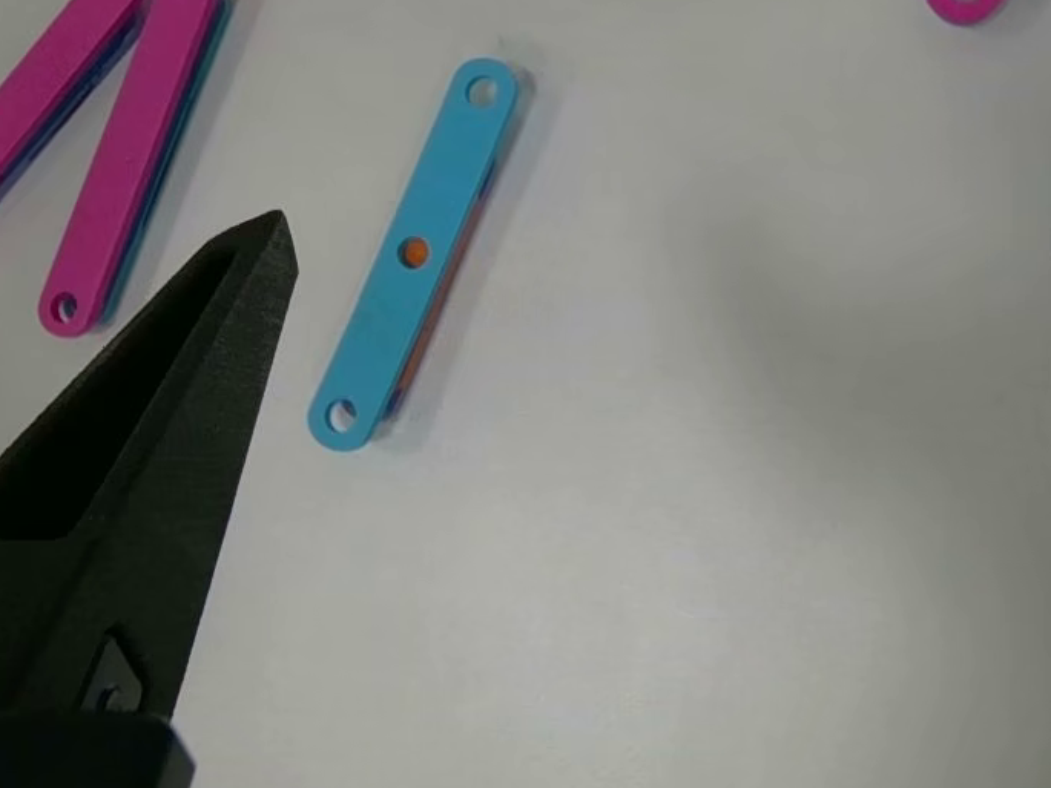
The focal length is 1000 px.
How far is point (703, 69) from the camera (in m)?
0.285
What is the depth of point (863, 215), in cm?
26.9
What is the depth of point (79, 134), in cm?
32.8
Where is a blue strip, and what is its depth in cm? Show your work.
Pixel: (468, 129)
Opposite edges: (334, 448), (501, 63)
Size in pixels = √((501 − 334)² + (448 − 63)²) = 420 px
Real size ≈ 11.8 cm
Distance from the camera = focal length × real size ÷ size in pixels = 1000 × 11.8 ÷ 420 = 28.1 cm
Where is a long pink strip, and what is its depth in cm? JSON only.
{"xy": [100, 6], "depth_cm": 31.9}
